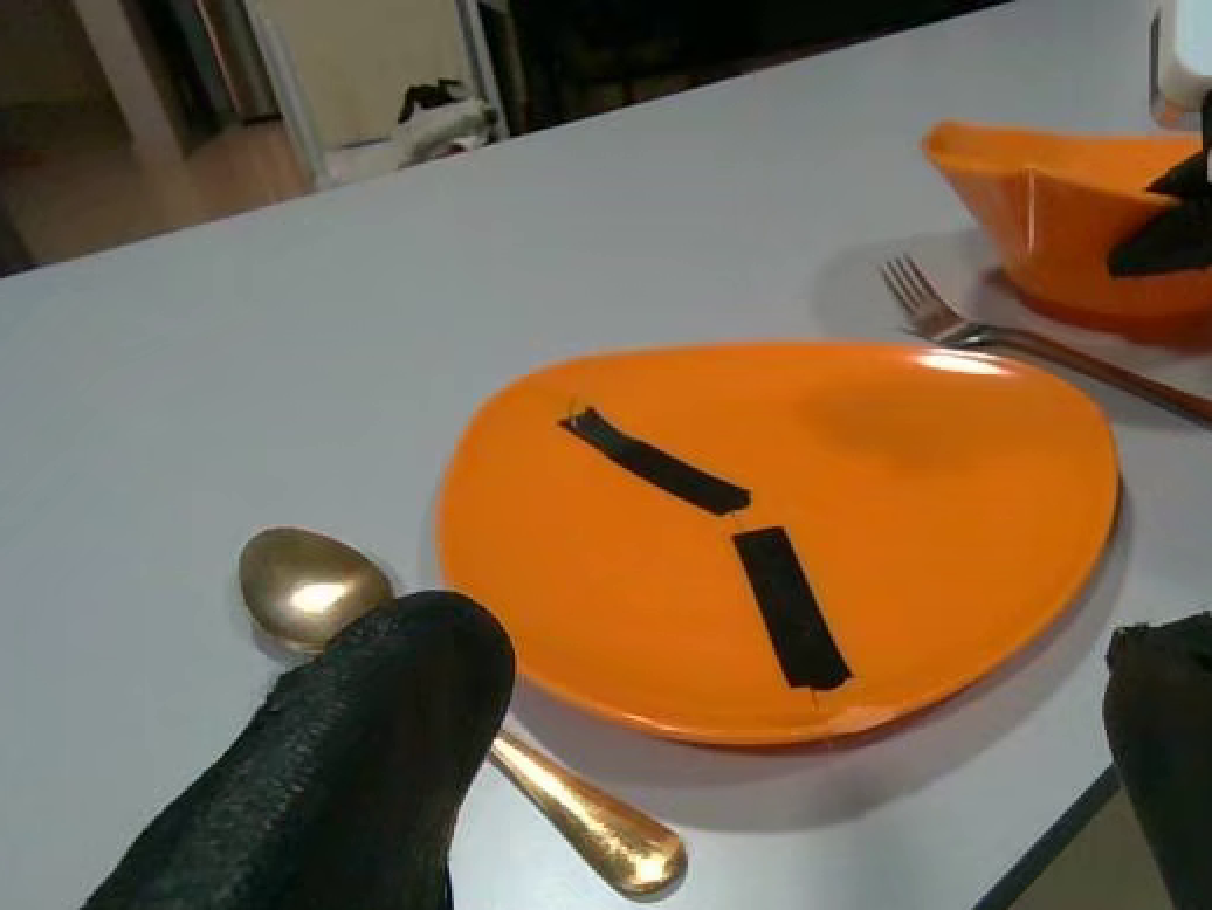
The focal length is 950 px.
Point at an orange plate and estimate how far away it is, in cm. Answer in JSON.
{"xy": [937, 485], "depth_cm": 32.6}
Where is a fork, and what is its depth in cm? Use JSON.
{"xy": [937, 321], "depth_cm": 42.2}
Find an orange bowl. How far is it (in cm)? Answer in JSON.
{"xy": [1056, 197], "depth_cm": 37.0}
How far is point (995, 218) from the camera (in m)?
0.405
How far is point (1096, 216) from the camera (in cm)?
36.8
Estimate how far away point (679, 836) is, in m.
0.230
